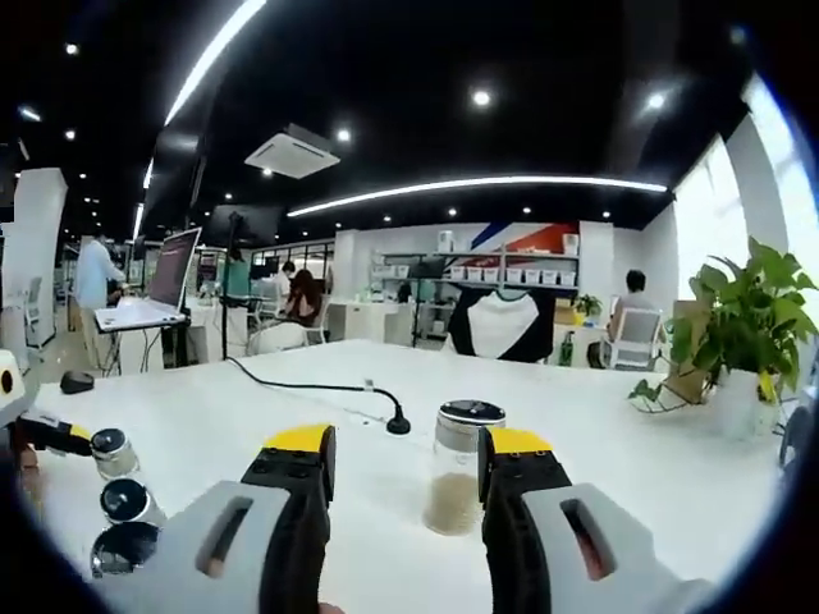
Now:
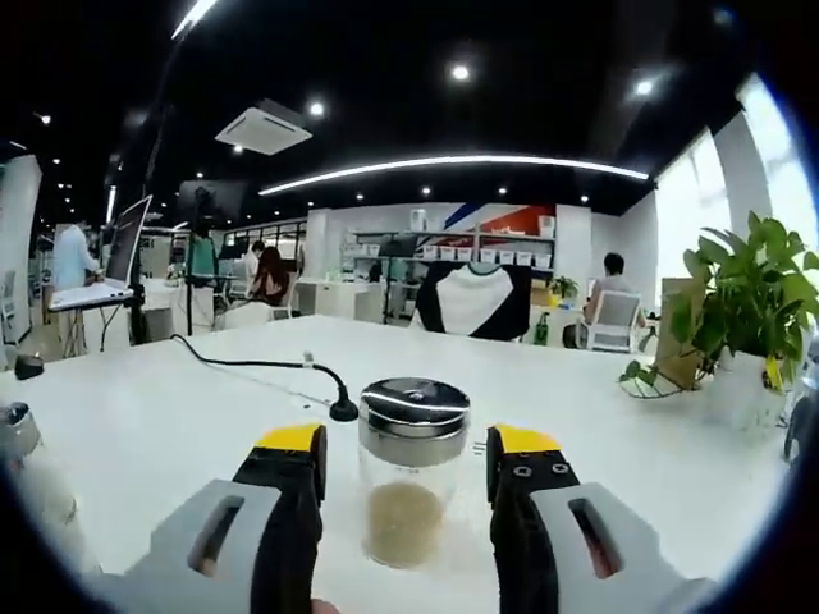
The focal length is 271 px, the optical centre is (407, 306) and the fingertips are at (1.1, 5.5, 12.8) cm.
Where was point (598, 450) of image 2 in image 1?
[606, 460]
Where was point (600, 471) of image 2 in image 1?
[606, 478]
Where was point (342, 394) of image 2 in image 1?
[397, 412]
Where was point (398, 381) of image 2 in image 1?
[460, 402]
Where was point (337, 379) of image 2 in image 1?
[394, 400]
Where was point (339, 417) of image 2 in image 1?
[395, 431]
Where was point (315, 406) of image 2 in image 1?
[373, 422]
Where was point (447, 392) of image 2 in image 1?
[490, 408]
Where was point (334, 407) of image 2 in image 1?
[391, 422]
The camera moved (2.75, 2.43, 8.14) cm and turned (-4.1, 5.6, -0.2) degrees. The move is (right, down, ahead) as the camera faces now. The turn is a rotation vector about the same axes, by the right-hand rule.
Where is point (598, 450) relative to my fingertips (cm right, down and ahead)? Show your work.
In image 1: (606, 460)
Lens distortion: too large to triangulate
Depth ≈ 22.7 cm
Right of the camera ≈ 22.7 cm
Down from the camera ≈ 17.2 cm
From the fingertips = (right, down, depth) - fingertips = (22.7, 17.2, 22.7) - (1.1, 5.5, 12.8) = (21.6, 11.7, 9.9) cm
Would closing now pinch that exact spot? no
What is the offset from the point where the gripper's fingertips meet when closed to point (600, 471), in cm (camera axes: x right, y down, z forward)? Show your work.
In image 1: (606, 478)
Lens distortion: too large to triangulate
Depth ≈ 19.0 cm
Right of the camera ≈ 20.5 cm
Down from the camera ≈ 17.5 cm
From the fingertips = (right, down, depth) - fingertips = (20.5, 17.5, 19.0) - (1.1, 5.5, 12.8) = (19.4, 12.0, 6.2) cm
Would closing now pinch that exact spot? no
